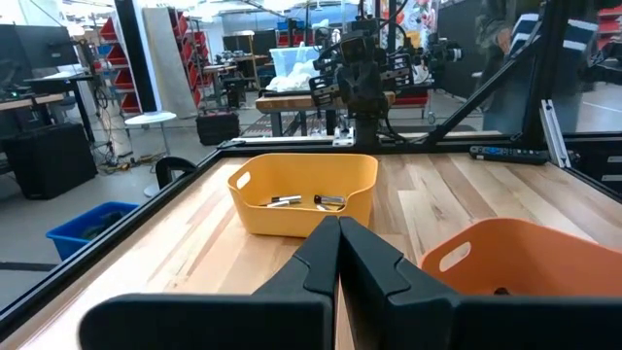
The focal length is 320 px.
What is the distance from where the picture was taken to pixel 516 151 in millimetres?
646

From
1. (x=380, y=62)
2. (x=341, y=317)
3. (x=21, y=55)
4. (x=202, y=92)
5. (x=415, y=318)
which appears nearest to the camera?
(x=415, y=318)

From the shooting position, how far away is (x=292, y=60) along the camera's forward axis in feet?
7.224

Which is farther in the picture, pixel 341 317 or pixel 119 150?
pixel 119 150

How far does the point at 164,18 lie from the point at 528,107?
158.75 inches

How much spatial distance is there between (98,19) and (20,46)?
37.07 inches

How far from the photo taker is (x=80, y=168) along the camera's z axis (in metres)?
3.047

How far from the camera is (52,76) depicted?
135.23 inches

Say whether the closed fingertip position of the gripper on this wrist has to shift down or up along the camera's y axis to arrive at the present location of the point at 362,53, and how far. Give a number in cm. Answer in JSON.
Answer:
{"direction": "up", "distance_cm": 23.8}

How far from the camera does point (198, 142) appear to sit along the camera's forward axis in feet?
12.405

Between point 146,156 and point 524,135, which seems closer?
point 524,135

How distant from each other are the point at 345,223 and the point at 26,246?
2.796m

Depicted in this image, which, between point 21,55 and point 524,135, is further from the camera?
point 21,55

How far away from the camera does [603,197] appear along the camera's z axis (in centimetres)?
47.5

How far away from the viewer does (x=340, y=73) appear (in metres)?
0.561

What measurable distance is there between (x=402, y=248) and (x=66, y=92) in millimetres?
4312

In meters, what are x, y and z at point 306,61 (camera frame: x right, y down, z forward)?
(-0.043, -0.778, 2.114)

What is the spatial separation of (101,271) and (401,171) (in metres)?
0.522

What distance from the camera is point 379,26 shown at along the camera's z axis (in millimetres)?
617

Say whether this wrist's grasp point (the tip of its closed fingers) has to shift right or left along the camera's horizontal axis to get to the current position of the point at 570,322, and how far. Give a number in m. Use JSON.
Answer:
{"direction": "right", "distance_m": 0.019}

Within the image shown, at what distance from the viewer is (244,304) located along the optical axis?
35mm

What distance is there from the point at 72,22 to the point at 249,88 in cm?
220.4

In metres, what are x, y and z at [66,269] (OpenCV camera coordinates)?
(-0.295, 0.110, 0.372)

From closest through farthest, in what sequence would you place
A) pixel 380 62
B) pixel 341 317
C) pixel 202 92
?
pixel 341 317
pixel 380 62
pixel 202 92

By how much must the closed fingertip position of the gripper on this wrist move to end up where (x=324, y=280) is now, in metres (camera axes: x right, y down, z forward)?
(-0.008, 0.001, -0.047)

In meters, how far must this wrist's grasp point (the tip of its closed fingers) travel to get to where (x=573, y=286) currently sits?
0.230

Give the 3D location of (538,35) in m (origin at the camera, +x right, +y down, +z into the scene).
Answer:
(0.438, -0.275, 0.603)
